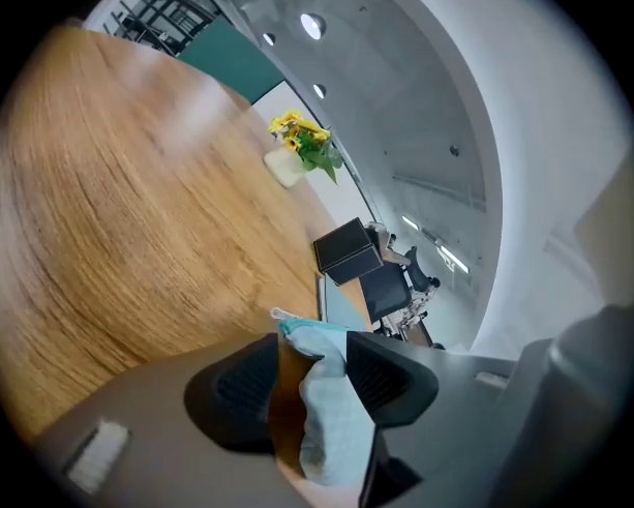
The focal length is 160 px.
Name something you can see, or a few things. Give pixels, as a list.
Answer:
- pale blue pouch (321, 422)

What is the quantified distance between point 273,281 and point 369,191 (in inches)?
247.06

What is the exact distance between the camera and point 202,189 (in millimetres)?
134

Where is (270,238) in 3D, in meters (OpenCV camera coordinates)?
(-0.064, -0.022, 0.211)

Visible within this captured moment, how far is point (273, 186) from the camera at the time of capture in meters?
0.312

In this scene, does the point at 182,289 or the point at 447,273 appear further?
the point at 447,273

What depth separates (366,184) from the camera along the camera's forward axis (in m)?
5.489

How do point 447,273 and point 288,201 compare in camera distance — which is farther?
point 447,273

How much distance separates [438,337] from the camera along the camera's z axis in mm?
3215

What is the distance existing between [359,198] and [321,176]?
243mm

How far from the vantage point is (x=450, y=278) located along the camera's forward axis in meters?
3.926

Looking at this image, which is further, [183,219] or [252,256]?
[252,256]

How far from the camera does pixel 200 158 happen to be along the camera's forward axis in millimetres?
147

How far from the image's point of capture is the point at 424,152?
289.0cm

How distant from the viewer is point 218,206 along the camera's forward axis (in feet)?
0.485

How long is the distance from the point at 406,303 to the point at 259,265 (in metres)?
1.294

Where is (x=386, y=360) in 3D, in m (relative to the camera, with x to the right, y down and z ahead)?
(0.032, 0.049, 0.060)

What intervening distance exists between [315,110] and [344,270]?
6050mm
